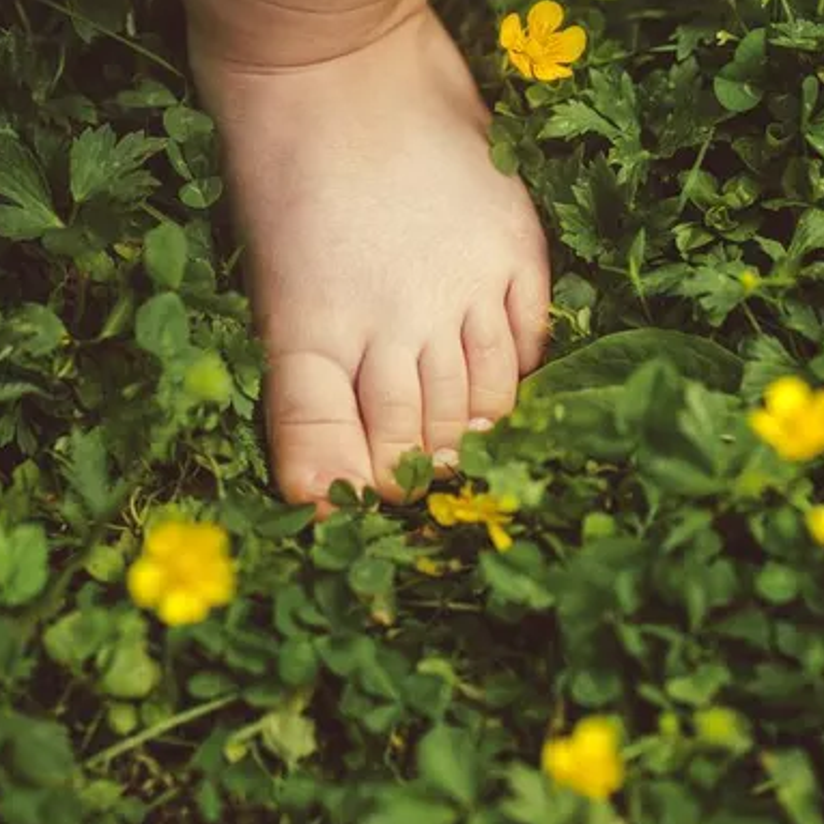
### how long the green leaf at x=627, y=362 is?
4.1 cm

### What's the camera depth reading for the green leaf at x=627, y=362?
49.7 cm

